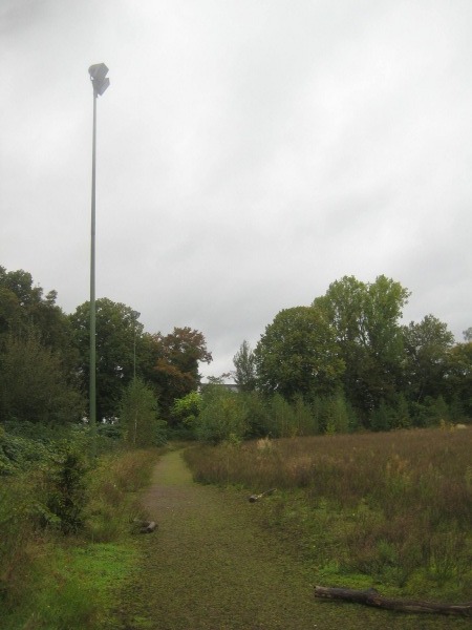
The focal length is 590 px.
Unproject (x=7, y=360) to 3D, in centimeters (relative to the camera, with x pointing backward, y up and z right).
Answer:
(-2838, -219, -1097)

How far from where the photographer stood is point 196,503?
14820 mm

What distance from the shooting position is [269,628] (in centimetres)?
598

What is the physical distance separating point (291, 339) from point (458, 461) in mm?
45055

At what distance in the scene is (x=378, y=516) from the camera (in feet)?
33.2

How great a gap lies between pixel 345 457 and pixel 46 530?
485 inches

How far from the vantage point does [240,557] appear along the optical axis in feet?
29.6

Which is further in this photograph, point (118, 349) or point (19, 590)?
point (118, 349)

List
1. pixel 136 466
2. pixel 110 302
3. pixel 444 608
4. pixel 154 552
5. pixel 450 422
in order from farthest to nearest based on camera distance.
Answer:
pixel 110 302 → pixel 450 422 → pixel 136 466 → pixel 154 552 → pixel 444 608

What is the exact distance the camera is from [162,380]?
70.4 metres

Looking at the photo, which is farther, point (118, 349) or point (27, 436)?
point (118, 349)

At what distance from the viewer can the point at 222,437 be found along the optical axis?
33.0m

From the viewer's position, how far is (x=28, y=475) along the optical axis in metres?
10.2

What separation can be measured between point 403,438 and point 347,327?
41399 mm

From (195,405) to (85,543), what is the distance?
186 ft

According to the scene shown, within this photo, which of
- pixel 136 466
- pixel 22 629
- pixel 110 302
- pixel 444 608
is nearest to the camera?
pixel 22 629

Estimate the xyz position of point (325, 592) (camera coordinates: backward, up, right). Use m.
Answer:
(-6.85, -3.22, 1.04)

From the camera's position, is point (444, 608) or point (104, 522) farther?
point (104, 522)

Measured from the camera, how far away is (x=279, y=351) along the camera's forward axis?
61625 millimetres

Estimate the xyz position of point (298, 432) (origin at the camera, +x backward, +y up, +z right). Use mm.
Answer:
(-45938, -9102, 4857)

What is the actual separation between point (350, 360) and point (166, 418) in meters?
22.8

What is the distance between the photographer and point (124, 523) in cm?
1104

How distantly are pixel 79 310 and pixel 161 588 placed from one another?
6139cm
